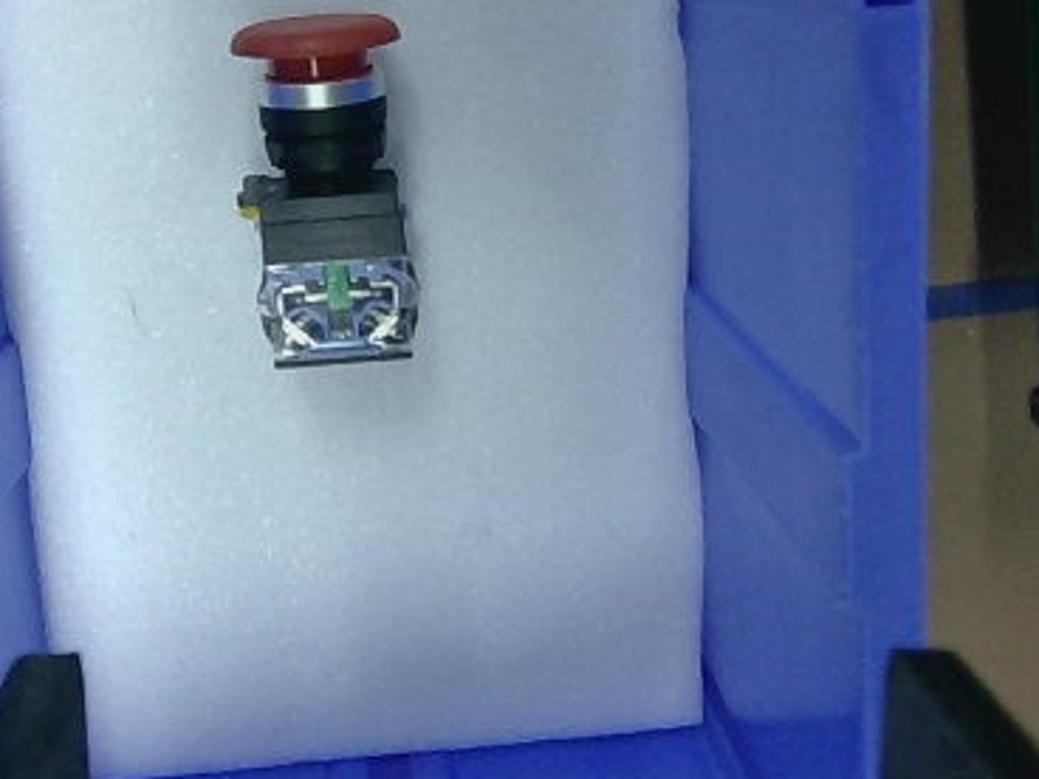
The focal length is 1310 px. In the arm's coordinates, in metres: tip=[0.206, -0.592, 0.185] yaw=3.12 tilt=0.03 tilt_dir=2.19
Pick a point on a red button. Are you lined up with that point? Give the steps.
Red button: at (309, 46)
Spot straight below the gripper: (434, 336)
Offset right in the picture ≈ -0.028 m
Offset up in the picture ≈ 0.075 m
Picture right, in the arm's axes = (cos(yaw), sin(yaw)) = (cos(3.12), sin(3.12)) = (-1.000, 0.022)
Picture up, in the arm's axes = (-sin(yaw), cos(yaw)) = (-0.022, -1.000)
Move = offset right × picture right + offset up × picture up = -0.028 × (-1.000, 0.022) + 0.075 × (-0.022, -1.000) = (0.026, -0.076) m
Target = tip + move = (0.206, -0.592) + (0.026, -0.076) = (0.232, -0.668) m
Length of the move = √(0.026² + (-0.076)²) = 0.080 m
Lined up (within 0.02 m)? 0.080 ≥ 0.02, so no
